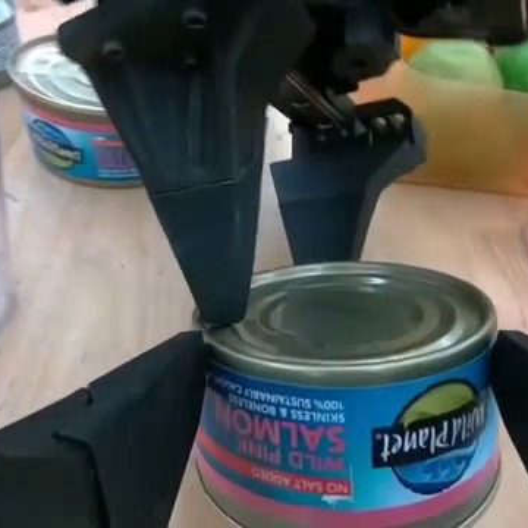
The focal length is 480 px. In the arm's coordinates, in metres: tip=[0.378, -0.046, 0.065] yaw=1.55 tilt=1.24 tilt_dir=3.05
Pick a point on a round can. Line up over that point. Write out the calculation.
Round can: at (81, 148)
Spot straight below the gripper: (345, 348)
Gap right in the image ≈ -0.106 m
Gap up in the image ≈ 0.128 m
Image right, in the arm's axes = (cos(yaw), sin(yaw)) = (cos(1.55), sin(1.55)) = (0.021, 1.000)
Image up, in the arm's axes = (-sin(yaw), cos(yaw)) = (-1.000, 0.021)
Move = gap right × image right + gap up × image up = -0.106 × (0.021, 1.000) + 0.128 × (-1.000, 0.021) = (-0.130, -0.103) m
New position = tip + move = (0.378, -0.046) + (-0.130, -0.103) = (0.248, -0.149) m
Distance to move = √((-0.130)² + (-0.103)²) = 0.166 m
Lined up before the move (within 0.02 m)? 0.166 ≥ 0.02, so no
